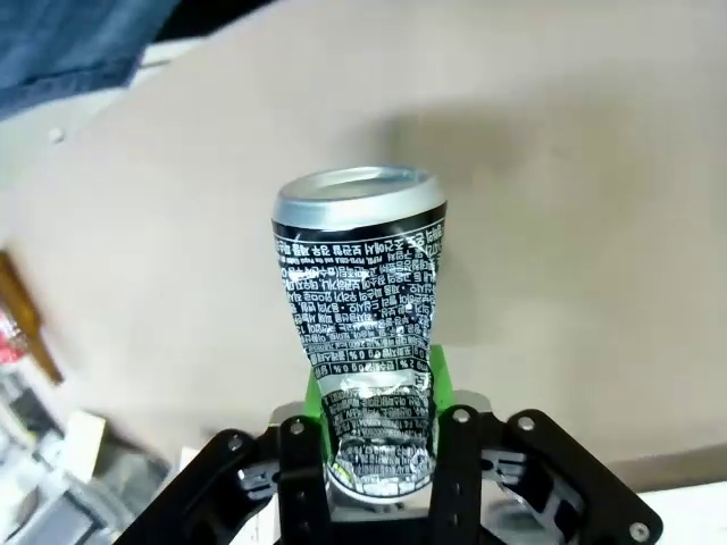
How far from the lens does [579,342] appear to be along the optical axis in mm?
185

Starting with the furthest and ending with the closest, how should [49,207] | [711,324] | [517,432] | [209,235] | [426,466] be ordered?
1. [49,207]
2. [209,235]
3. [711,324]
4. [426,466]
5. [517,432]

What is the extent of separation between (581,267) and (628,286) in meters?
0.026

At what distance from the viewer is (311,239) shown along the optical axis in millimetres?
101

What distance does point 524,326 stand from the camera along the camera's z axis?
0.633ft

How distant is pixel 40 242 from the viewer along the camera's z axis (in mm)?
327

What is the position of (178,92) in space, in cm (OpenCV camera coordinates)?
(-9.9, -10.1, 19.2)

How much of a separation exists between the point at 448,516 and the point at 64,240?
37.5 cm

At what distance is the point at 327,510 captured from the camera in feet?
0.255

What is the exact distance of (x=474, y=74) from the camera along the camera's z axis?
0.146 meters

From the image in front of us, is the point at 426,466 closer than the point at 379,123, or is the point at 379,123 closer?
the point at 426,466

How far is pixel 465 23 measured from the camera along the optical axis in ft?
0.446

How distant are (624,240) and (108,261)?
34.5 centimetres

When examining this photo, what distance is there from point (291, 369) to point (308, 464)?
0.597 ft

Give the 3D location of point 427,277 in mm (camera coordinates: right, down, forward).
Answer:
(17, -1, 108)

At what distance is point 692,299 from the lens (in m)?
0.152

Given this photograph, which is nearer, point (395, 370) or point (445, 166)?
point (395, 370)

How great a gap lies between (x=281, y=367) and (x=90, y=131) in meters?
0.212

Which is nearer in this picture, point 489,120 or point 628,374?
point 489,120

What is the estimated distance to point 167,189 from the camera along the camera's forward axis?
22.9 cm

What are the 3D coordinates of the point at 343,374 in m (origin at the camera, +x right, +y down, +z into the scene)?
(-0.005, 0.027, 0.118)

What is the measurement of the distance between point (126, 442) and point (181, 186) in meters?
0.462

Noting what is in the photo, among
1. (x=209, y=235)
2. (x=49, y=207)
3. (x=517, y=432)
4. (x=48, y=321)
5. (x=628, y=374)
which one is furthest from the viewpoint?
(x=48, y=321)
